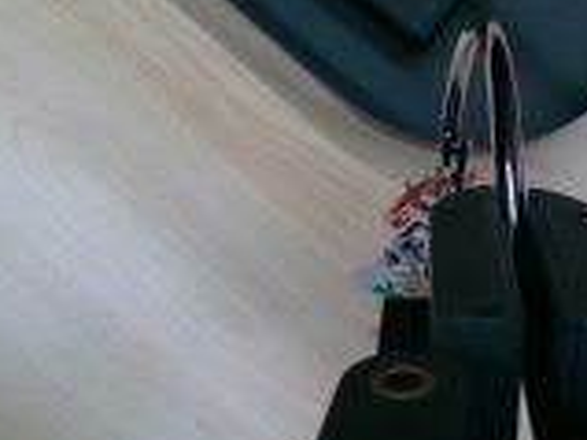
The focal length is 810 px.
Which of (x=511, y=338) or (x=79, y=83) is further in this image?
(x=79, y=83)

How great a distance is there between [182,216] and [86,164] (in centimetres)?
4.4

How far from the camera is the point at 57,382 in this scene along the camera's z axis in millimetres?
343

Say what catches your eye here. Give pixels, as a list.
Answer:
- ring (500, 109)
- tags (407, 234)

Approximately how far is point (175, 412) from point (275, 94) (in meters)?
0.135

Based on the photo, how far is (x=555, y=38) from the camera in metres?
0.316

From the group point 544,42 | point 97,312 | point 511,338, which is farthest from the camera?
point 97,312

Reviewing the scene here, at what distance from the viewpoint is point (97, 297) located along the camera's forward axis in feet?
1.122

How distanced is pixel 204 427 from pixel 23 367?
7.6cm

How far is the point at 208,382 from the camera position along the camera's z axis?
0.336m

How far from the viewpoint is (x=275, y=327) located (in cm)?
33.2

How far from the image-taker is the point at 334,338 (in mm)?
329

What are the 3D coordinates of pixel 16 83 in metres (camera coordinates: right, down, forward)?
(-0.108, -0.055, 0.348)

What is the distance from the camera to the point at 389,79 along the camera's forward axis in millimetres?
326

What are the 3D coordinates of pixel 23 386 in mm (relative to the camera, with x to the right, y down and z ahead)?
(-105, 67, 345)

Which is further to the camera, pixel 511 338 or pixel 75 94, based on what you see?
pixel 75 94

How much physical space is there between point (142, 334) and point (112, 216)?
4.9 cm

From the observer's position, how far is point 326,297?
33.0 centimetres
